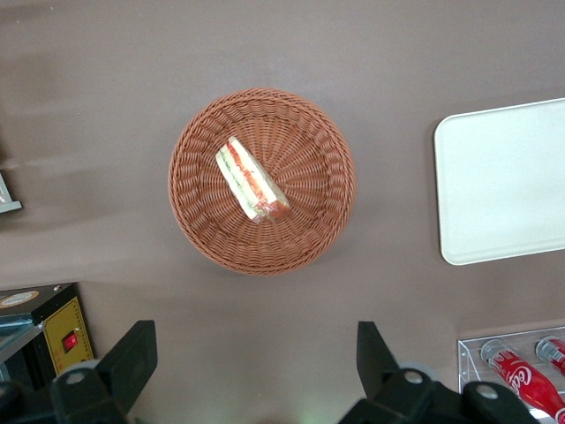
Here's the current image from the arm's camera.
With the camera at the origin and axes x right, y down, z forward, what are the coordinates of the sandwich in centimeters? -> (-4.7, -5.1, 49.0)
